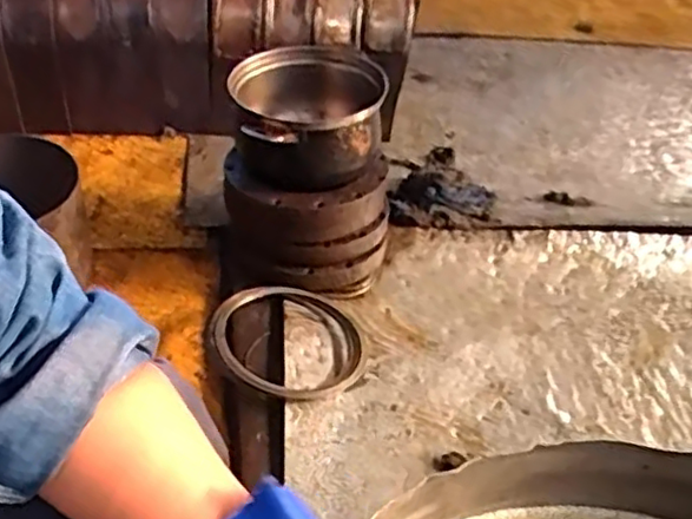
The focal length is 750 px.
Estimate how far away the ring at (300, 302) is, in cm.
99.5
